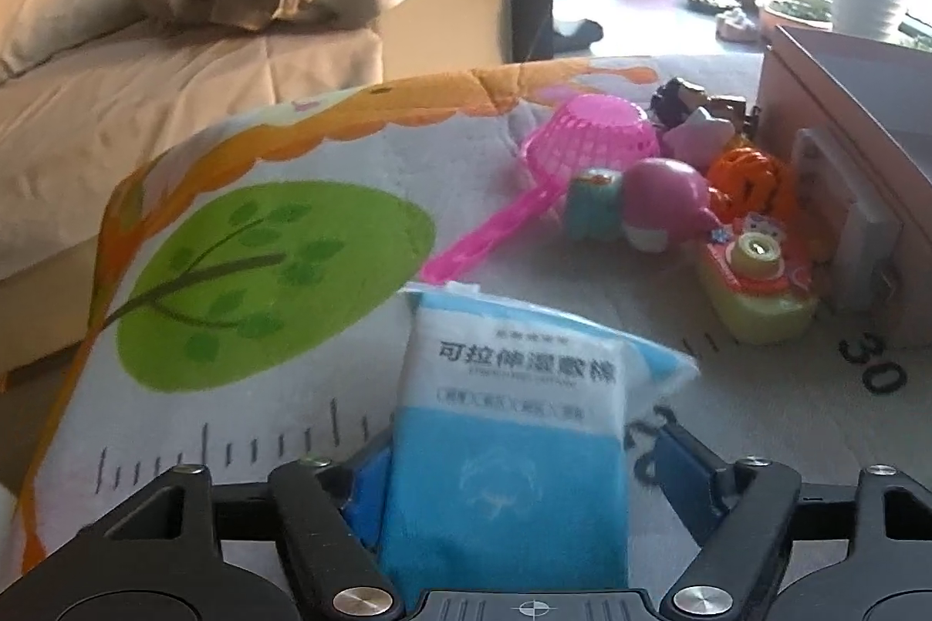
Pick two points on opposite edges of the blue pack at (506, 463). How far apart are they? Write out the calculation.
Physical size: about 5.5 cm
Edge pixels: (393, 431), (627, 498)
Size in pixels = sqrt((627 - 393)^2 + (498 - 431)^2) = 243 px
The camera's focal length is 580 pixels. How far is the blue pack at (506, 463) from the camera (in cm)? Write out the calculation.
Distance = focal length * physical size / size in pixels = 580 * 5.5 / 243 = 13.1 cm
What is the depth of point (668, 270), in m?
0.239
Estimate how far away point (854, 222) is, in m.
0.208
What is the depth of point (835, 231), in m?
0.225
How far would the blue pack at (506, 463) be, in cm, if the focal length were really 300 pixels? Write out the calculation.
Distance = focal length * physical size / size in pixels = 300 * 5.5 / 243 = 6.8 cm
